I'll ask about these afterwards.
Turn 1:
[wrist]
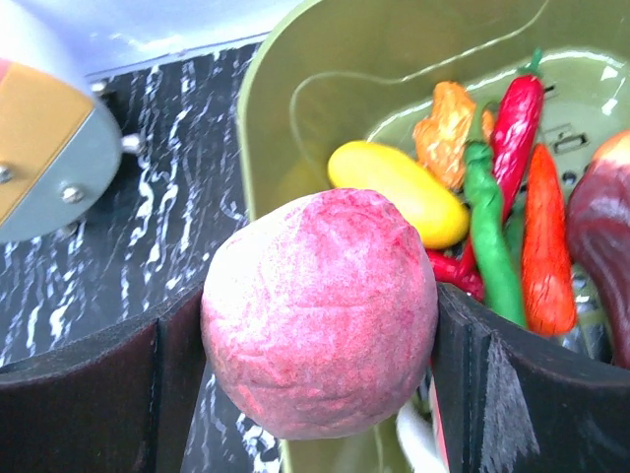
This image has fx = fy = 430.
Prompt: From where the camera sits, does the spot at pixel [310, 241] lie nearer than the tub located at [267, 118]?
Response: yes

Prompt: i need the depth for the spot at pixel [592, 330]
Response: ~0.284 meters

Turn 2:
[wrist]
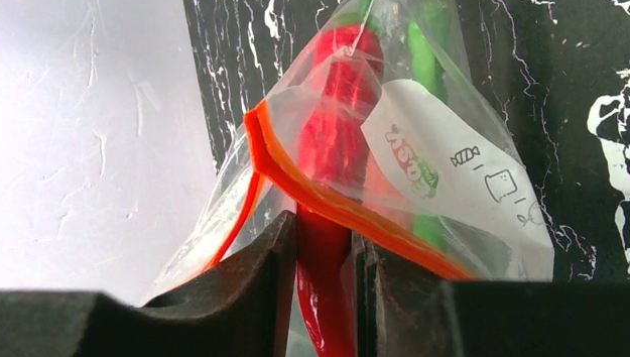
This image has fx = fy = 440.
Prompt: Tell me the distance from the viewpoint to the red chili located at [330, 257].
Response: ~0.140 meters

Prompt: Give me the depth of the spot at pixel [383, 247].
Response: ~0.106 meters

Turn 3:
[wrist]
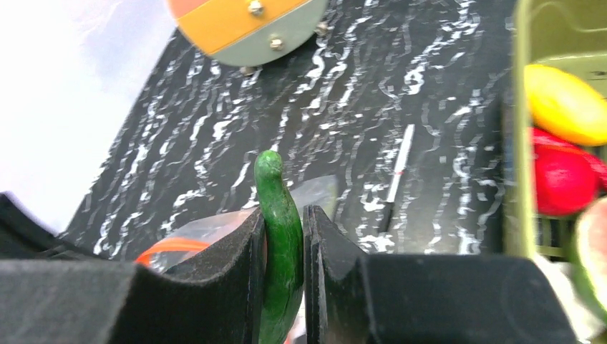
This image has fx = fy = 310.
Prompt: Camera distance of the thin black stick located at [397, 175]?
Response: ~0.439 meters

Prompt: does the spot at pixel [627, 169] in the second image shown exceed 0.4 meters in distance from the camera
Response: no

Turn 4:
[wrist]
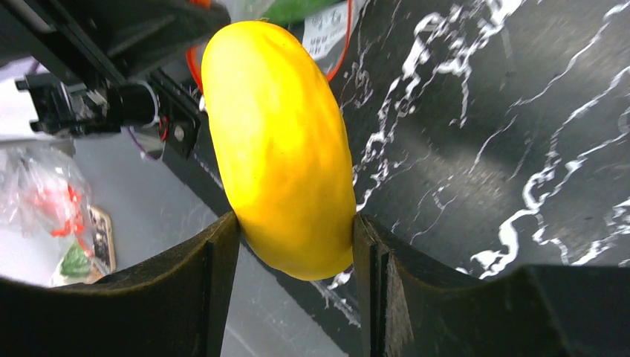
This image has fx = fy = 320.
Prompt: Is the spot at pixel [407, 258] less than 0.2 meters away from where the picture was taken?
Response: yes

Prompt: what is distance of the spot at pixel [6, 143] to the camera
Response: ~0.364 meters

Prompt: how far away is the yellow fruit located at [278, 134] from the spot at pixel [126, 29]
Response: ~0.147 meters

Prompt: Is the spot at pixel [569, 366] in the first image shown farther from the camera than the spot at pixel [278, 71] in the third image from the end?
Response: no

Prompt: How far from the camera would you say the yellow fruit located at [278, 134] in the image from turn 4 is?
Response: ~0.119 meters

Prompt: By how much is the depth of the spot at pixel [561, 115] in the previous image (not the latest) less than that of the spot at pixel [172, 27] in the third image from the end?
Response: 0.354 meters

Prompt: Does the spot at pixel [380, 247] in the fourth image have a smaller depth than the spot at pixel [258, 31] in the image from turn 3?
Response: yes

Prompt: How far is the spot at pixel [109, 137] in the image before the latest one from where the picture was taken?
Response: ~0.677 meters

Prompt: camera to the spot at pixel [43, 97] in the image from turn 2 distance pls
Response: ~0.603 meters

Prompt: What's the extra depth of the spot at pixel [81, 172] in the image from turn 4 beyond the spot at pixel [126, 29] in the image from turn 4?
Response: ~0.511 meters

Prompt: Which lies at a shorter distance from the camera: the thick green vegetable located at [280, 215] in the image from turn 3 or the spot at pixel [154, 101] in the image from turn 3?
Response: the thick green vegetable located at [280, 215] in the image from turn 3

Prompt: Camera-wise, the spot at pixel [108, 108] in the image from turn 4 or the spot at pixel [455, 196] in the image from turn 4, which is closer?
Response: the spot at pixel [455, 196] in the image from turn 4

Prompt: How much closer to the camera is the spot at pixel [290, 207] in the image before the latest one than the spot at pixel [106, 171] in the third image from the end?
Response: 0.512 meters

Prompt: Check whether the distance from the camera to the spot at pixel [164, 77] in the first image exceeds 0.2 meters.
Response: yes

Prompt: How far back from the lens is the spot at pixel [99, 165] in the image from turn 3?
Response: ~0.665 meters

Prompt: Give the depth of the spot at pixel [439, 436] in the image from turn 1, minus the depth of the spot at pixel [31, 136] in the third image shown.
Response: -0.297 meters

